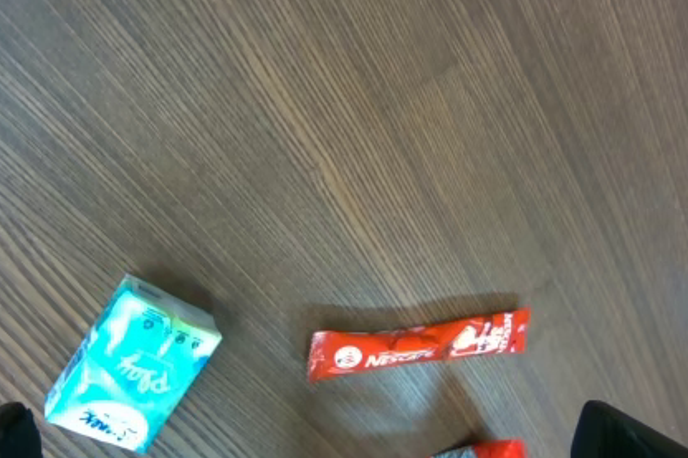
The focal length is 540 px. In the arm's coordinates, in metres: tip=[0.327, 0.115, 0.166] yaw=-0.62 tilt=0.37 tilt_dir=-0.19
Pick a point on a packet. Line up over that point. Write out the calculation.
Packet: at (152, 338)
Spot straight below the gripper: (180, 205)
Gap right in the image ≈ -0.019 m
Gap up in the image ≈ -0.054 m
Image right, in the arm's axes = (cos(yaw), sin(yaw)) = (cos(-0.62), sin(-0.62)) = (0.814, -0.581)
Image up, in the arm's axes = (-sin(yaw), cos(yaw)) = (0.581, 0.814)
Move = gap right × image right + gap up × image up = -0.019 × (0.814, -0.581) + (-0.054) × (0.581, 0.814) = (-0.047, -0.033) m
New position = tip + move = (0.327, 0.115) + (-0.047, -0.033) = (0.280, 0.082) m
Length of the move = √((-0.047)² + (-0.033)²) = 0.057 m
Lined up to begin with (within 0.02 m)? 0.057 ≥ 0.02, so no
